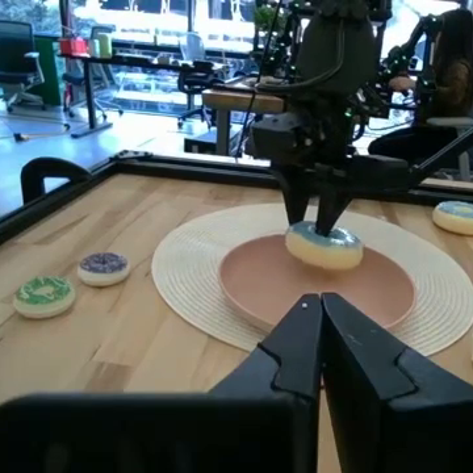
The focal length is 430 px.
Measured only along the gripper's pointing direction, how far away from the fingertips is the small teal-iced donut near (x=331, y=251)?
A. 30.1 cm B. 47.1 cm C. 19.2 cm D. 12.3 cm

A

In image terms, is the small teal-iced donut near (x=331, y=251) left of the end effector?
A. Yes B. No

B

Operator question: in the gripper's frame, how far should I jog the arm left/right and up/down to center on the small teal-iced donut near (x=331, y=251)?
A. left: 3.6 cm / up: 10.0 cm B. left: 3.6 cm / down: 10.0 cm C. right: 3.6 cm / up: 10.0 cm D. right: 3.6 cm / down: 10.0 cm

D

